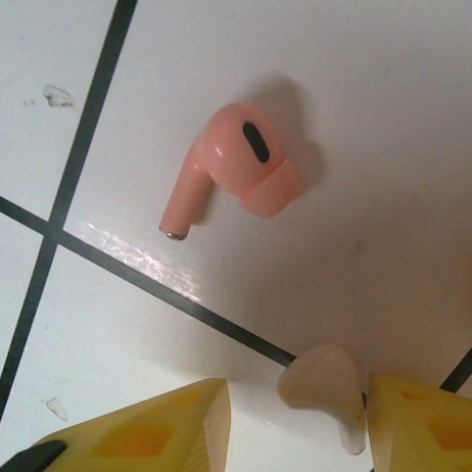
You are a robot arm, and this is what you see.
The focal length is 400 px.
1. To crop the cream earbud near <321, 392> out of this picture while leaving the salmon-pink earbud near <232, 168> in, which edge, left or right, should the crop come from?
A: right
B: left
A: right
2. Moving from the salmon-pink earbud near <232, 168> to the cream earbud near <321, 392>, does the horizontal pixel coordinate increase?
A: no
B: yes
B: yes
